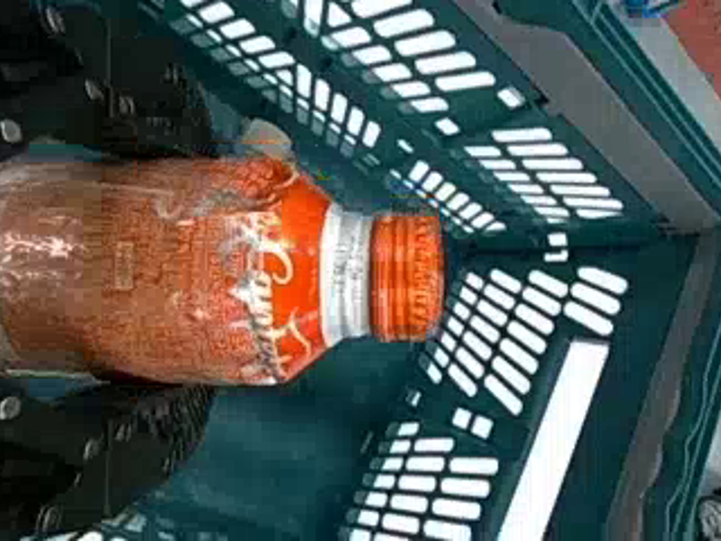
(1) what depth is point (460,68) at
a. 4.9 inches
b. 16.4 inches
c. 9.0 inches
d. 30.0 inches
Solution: c. 9.0 inches
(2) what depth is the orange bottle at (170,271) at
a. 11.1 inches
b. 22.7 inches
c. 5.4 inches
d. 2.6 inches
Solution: c. 5.4 inches
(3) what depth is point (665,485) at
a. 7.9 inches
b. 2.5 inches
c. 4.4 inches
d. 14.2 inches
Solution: a. 7.9 inches
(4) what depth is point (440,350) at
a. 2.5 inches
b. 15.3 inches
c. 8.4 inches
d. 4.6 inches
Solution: b. 15.3 inches
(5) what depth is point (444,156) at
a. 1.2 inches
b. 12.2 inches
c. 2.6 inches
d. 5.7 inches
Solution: b. 12.2 inches
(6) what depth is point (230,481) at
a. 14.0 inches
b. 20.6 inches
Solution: a. 14.0 inches
